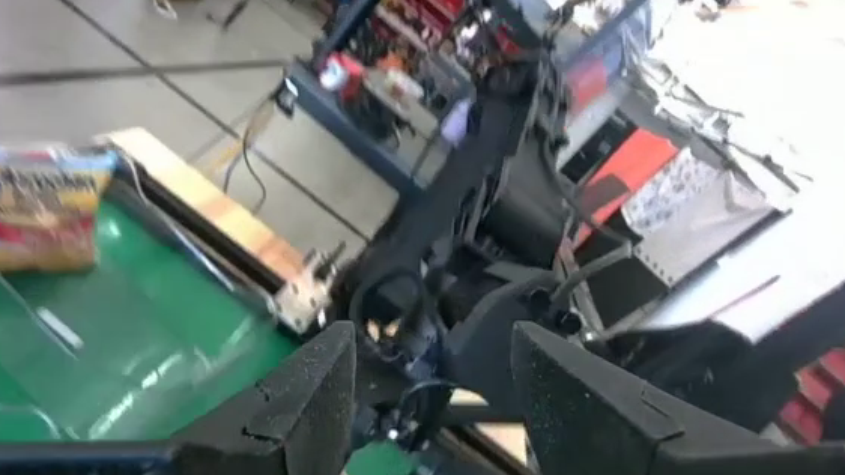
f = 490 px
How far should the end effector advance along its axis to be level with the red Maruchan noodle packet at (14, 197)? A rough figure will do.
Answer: 27 centimetres
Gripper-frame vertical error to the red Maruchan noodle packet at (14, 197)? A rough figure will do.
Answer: 3 centimetres down
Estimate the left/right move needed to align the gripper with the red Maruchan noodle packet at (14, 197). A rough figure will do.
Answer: 31 centimetres left
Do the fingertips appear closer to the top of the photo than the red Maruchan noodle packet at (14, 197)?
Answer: no
